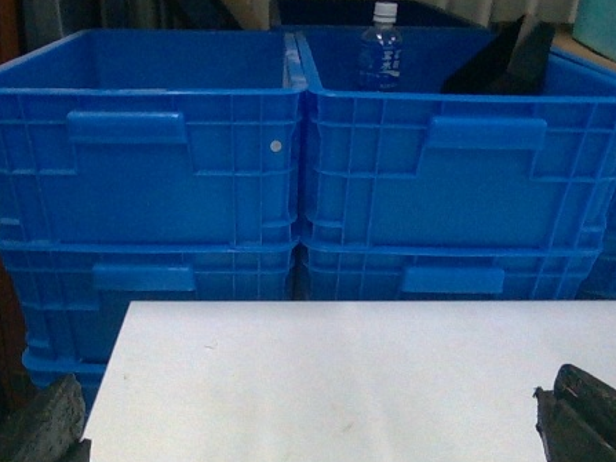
Relative to the camera, the spot at [404, 186] sits at a depth of 21.8 inches.
Measured from the camera, the farther of the spot at [323, 411] and the spot at [597, 99] is the spot at [597, 99].
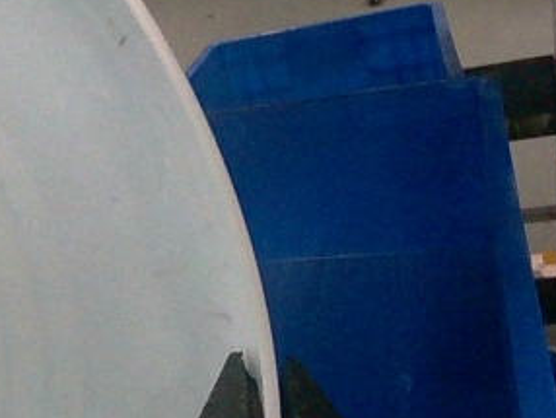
Relative to the camera, the spot at [275, 401] sits at a depth of 3.4 inches.
Measured from the camera, the farther of the spot at [304, 253] and the blue tray at pixel [391, 364] is the spot at [304, 253].
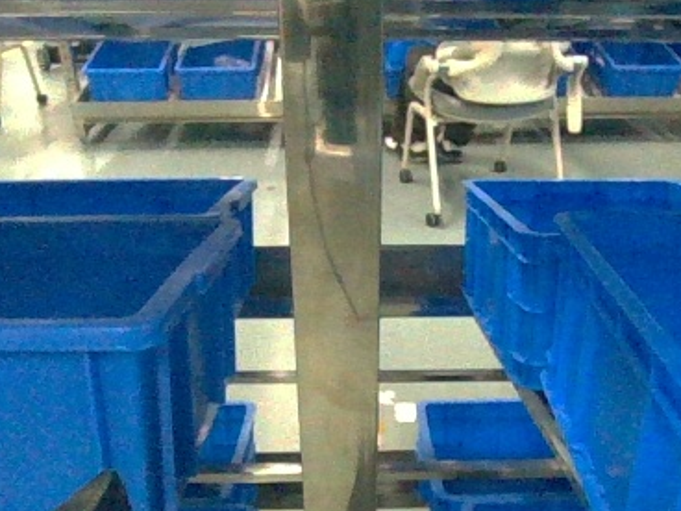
Relative to the camera, the spot at [24, 426] sits at a depth of 17.7 inches.
Measured from the camera, the farther of the spot at [93, 387] and the spot at [339, 487] is the spot at [93, 387].
